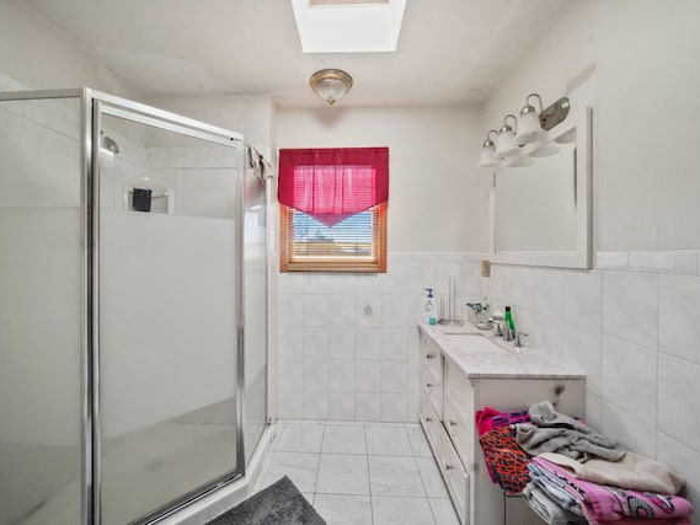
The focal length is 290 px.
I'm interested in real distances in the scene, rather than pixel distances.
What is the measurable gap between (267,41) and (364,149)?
0.89 metres

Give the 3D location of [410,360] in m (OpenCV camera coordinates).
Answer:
(0.44, 0.73, 2.17)

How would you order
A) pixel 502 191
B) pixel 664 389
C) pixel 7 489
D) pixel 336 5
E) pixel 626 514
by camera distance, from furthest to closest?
pixel 502 191 → pixel 336 5 → pixel 7 489 → pixel 664 389 → pixel 626 514

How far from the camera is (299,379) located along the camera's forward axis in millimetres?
2169

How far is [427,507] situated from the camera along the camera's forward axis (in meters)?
1.45

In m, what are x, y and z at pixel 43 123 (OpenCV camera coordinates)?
(-1.20, -0.54, 1.10)

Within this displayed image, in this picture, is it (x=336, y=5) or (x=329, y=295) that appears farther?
(x=329, y=295)

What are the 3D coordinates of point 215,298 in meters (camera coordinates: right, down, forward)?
(-0.67, 0.18, 1.42)

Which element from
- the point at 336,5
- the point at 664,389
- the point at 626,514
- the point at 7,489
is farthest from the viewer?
the point at 336,5

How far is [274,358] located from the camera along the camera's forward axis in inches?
83.8

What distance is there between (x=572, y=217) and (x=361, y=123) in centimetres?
150

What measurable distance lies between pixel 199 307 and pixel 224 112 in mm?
1438

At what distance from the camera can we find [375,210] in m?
2.20

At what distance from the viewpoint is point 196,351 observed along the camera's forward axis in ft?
4.45

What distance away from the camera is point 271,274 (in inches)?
81.0

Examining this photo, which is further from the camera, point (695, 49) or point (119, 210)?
point (119, 210)

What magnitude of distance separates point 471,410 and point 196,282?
1349 mm

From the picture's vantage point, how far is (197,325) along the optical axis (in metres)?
1.36

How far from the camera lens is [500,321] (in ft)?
5.82

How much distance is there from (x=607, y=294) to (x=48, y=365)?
216 cm

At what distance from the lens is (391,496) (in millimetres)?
1517

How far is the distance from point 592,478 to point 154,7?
241 centimetres

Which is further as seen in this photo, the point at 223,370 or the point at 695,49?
the point at 223,370
